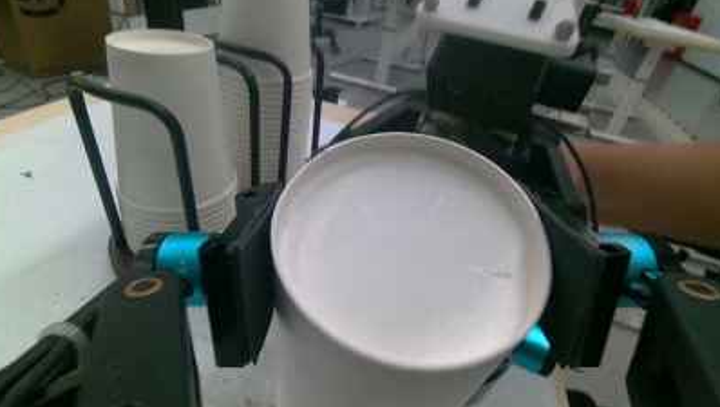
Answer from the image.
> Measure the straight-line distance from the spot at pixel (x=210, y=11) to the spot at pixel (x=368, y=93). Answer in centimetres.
105.7 centimetres
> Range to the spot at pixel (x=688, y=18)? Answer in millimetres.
3264 millimetres
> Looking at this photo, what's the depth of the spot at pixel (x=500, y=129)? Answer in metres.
0.161 metres
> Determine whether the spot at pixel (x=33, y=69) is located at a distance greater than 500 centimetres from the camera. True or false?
false
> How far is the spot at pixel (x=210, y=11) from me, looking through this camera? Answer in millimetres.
2319 millimetres
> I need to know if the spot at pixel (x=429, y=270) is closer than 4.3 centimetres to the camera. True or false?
false
